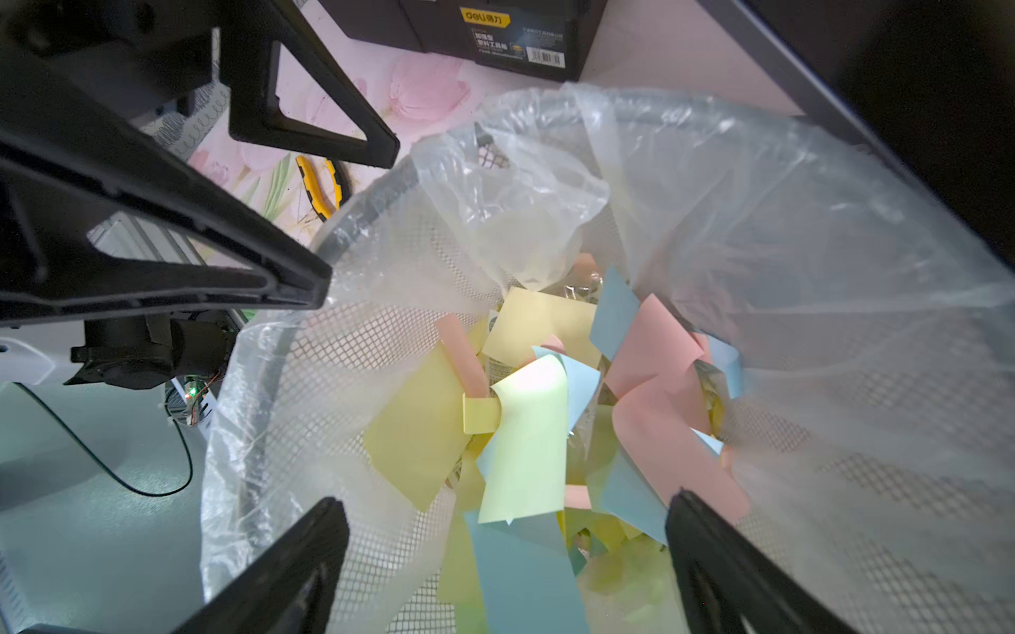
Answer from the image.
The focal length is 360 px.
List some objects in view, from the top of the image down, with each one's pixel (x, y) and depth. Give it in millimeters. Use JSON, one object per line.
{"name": "black cardboard box", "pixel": [550, 39], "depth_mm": 350}
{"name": "blue paper note", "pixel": [617, 308], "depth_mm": 216}
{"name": "yellow paper note", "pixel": [526, 319], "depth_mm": 239}
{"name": "pink paper note", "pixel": [655, 344], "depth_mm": 229}
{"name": "blue paper note", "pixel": [725, 357], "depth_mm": 209}
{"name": "pink paper note", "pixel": [470, 372], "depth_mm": 226}
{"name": "blue paper note", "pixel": [583, 381], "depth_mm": 172}
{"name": "yellow paper note", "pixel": [480, 416], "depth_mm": 207}
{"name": "mesh trash bin", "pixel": [871, 431], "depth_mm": 121}
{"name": "yellow paper note", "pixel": [416, 441], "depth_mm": 194}
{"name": "pink paper note", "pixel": [665, 449], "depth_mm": 195}
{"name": "yellow paper note", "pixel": [526, 474], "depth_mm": 167}
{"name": "blue paper note", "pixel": [625, 494], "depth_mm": 179}
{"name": "pink paper note", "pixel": [576, 496], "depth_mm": 190}
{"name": "blue paper note", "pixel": [525, 568], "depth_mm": 164}
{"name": "yellow paper note", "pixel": [459, 580], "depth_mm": 170}

